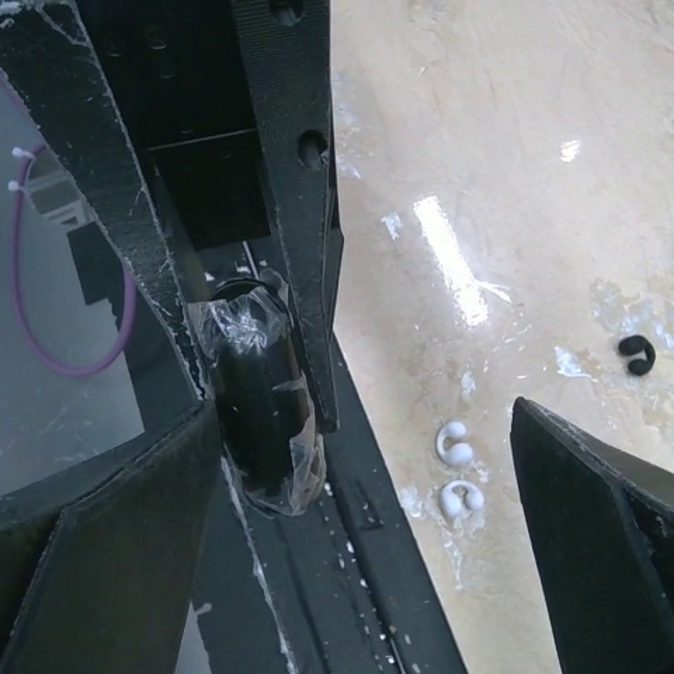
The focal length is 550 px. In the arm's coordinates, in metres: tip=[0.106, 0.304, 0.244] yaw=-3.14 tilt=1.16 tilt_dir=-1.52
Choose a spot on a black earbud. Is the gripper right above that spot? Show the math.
Black earbud: at (633, 344)
Spot straight below the gripper: (407, 469)
Error right in the picture ≈ 0.152 m
Error up in the picture ≈ 0.079 m
Picture right, in the arm's axes = (cos(yaw), sin(yaw)) = (cos(-3.14), sin(-3.14)) = (-1.000, -0.002)
Picture up, in the arm's axes = (-sin(yaw), cos(yaw)) = (0.002, -1.000)
Move = error right * picture right + error up * picture up = 0.152 * (-1.000, -0.002) + 0.079 * (0.002, -1.000) = (-0.152, -0.079) m
Target = tip + move = (0.106, 0.304) + (-0.152, -0.079) = (-0.046, 0.225) m
Length of the move = sqrt((-0.152)^2 + (-0.079)^2) = 0.171 m
Lined up (within 0.02 m)? 0.171 >= 0.02, so no
